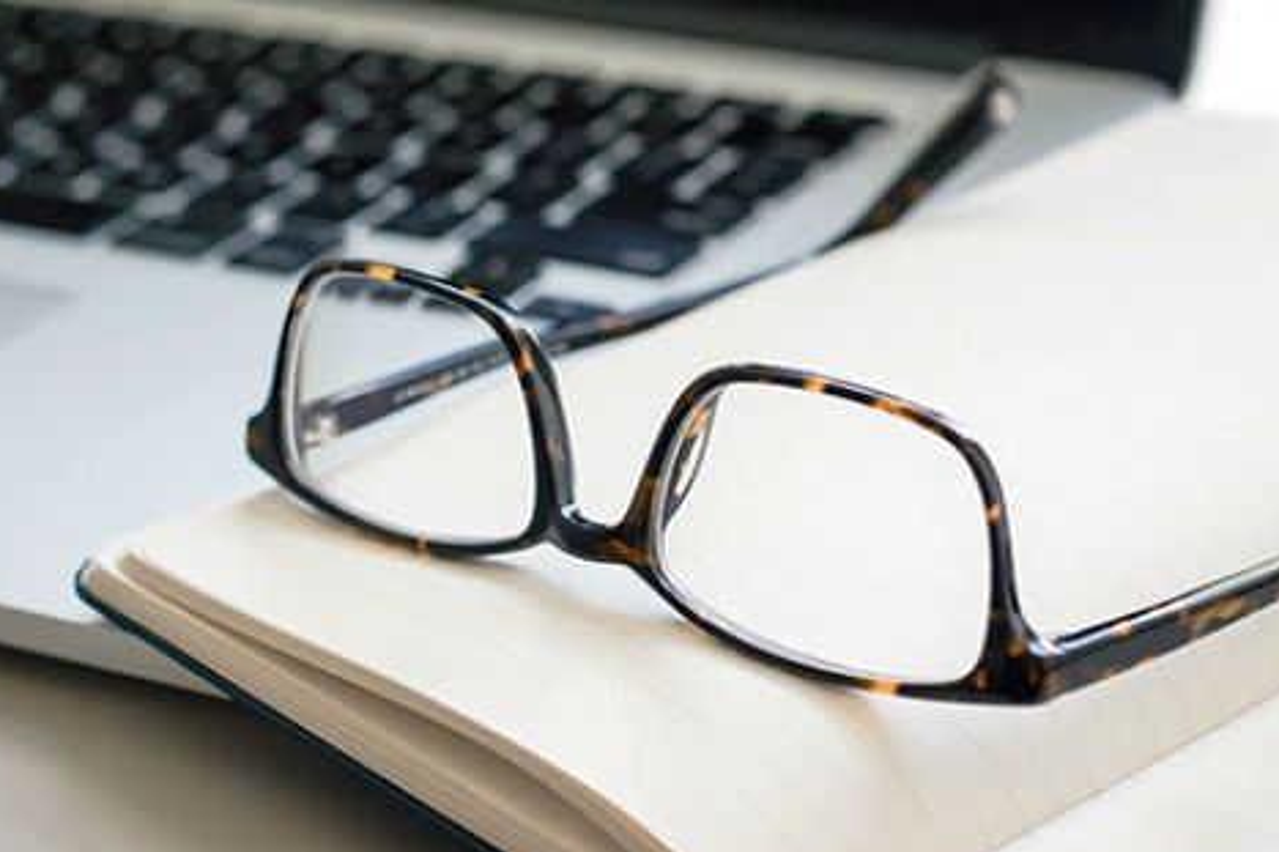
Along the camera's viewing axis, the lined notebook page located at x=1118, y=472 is 0.561 m out.
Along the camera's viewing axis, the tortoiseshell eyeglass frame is 0.508 m out.
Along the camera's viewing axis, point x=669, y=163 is 0.742 m out.
